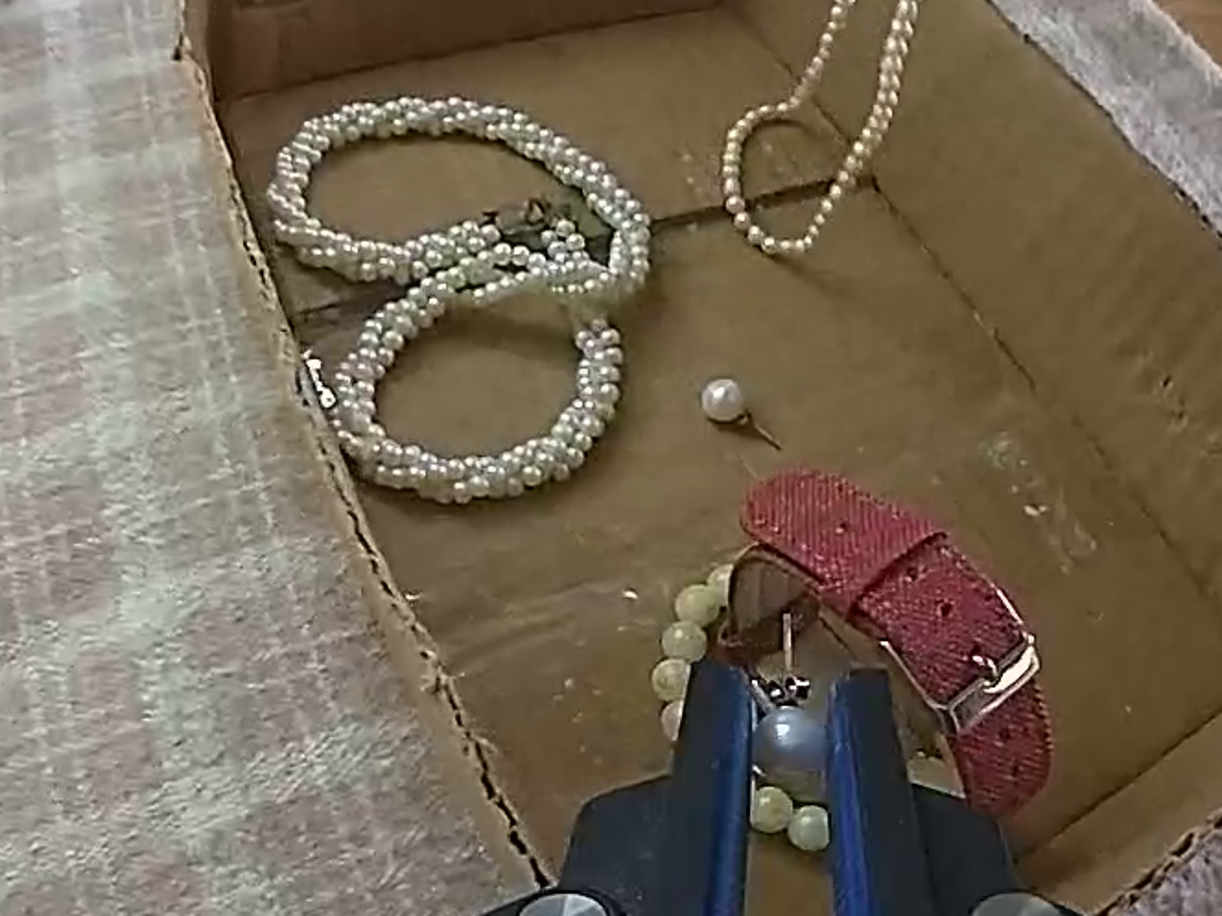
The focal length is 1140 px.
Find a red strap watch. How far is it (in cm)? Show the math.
Position in the image: (881, 568)
Edge pixels: (796, 471), (1049, 770)
Size in pixels = √((1049 - 796)² + (770 - 471)²) = 392 px
Real size ≈ 5.9 cm
Depth = focal length × real size / size in pixels = 1140 × 5.9 / 392 = 17.2 cm
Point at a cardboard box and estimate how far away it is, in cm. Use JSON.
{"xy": [1025, 343], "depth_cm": 26.8}
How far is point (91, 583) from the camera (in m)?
0.183
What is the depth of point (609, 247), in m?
0.255
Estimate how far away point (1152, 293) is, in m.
0.238
